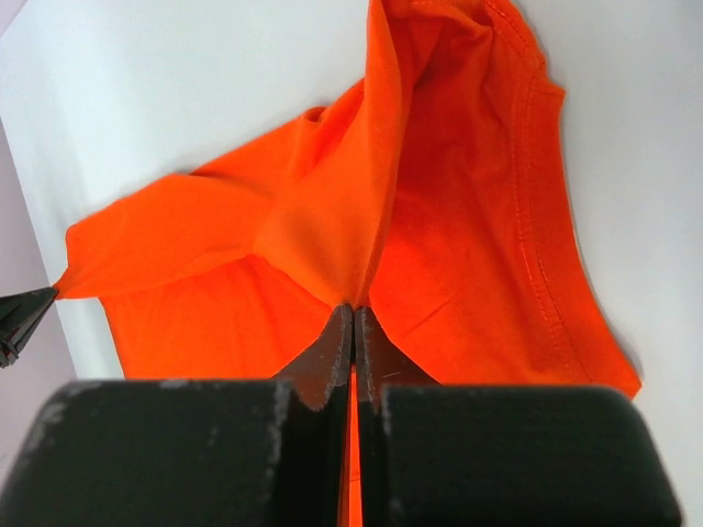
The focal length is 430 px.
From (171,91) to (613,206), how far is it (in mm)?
400

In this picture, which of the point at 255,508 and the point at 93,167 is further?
the point at 93,167

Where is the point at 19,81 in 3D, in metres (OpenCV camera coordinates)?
(-0.483, -0.256, 0.599)

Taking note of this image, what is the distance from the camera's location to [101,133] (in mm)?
503

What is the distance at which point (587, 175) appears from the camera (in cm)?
22.3

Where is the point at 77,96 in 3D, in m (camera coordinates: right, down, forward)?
(-0.344, -0.204, 0.518)

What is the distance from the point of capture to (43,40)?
53.6cm

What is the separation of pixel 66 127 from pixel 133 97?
170mm

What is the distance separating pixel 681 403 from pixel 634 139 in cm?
14.4

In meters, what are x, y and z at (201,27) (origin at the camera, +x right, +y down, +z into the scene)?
(-0.134, -0.209, 0.374)

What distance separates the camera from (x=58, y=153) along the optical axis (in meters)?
0.57

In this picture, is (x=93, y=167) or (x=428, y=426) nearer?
(x=428, y=426)

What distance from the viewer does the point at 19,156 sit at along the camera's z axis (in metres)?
0.65

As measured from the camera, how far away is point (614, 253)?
0.734 feet

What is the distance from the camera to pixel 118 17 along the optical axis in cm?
44.1

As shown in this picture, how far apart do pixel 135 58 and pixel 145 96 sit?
4.0 centimetres

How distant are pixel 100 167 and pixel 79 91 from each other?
0.316 ft

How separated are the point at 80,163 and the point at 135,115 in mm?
152

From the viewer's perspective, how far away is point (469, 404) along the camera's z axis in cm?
3.5

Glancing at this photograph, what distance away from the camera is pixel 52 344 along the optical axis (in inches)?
24.11
